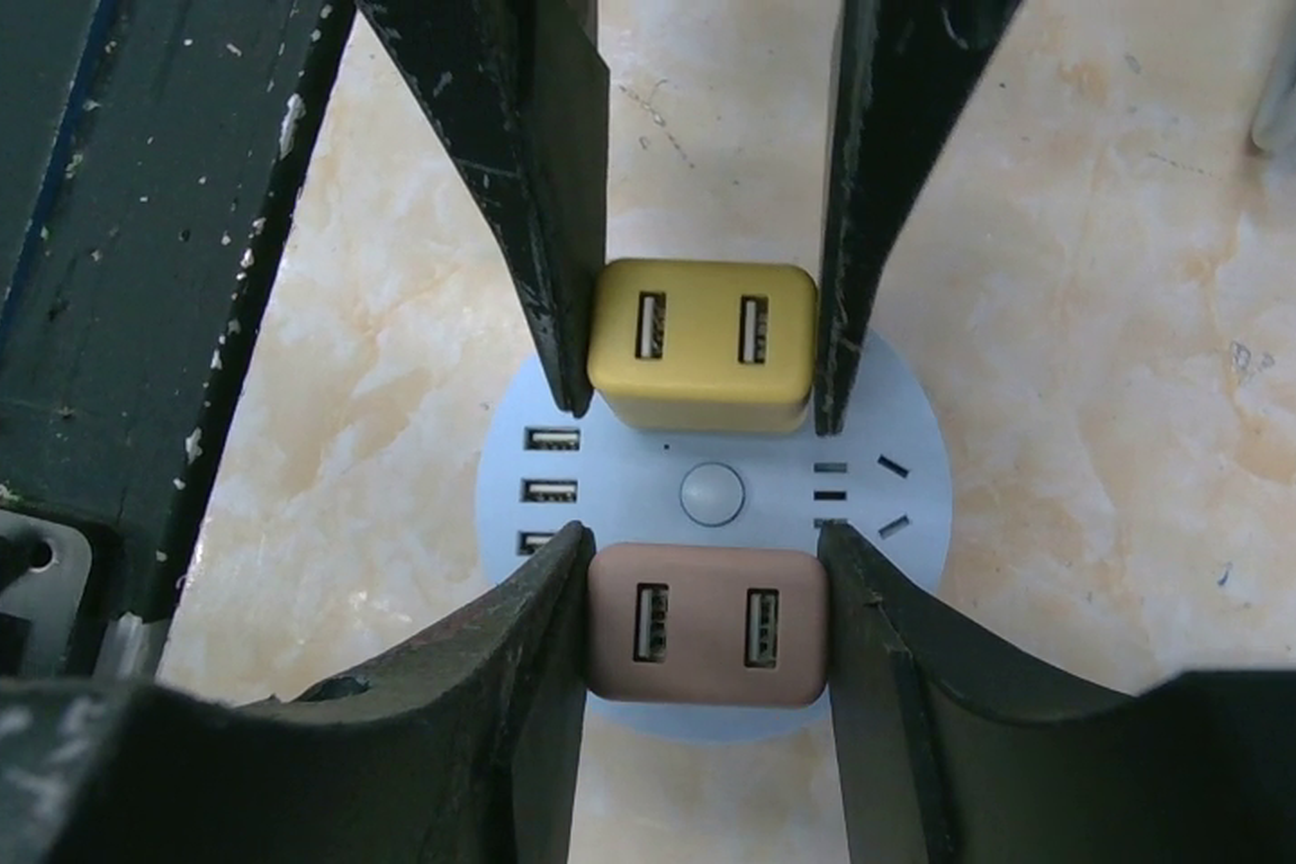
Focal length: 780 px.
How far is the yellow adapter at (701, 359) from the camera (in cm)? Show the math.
Actual size: about 3.1 cm
Opposite edges: (699, 429), (705, 263)
Size in the image = sqrt((705 - 699)^2 + (429 - 263)^2) = 166 px
Depth = focal length * actual size / size in the image = 780 * 3.1 / 166 = 14.6 cm
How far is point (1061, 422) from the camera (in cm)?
20.7
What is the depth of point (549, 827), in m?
0.102
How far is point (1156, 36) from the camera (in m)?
0.215
